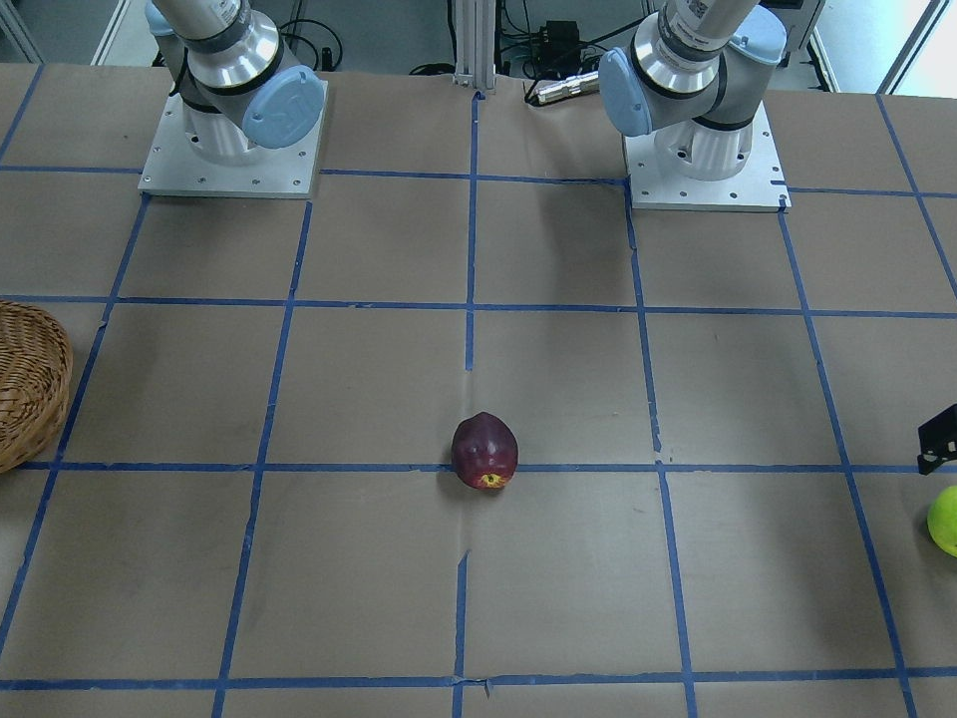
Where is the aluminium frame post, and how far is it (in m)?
(476, 20), 1.090 m
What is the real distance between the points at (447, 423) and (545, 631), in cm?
27.3
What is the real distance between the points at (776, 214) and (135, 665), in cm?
103.4
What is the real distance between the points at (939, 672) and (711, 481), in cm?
31.2
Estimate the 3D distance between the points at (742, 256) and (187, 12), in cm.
77.8
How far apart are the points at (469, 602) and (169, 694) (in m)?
0.317
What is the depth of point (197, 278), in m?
0.977
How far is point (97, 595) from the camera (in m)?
0.759
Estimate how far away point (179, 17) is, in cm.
74.7
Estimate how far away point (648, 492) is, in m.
0.848
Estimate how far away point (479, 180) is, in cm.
108.9
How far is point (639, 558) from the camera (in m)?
0.805
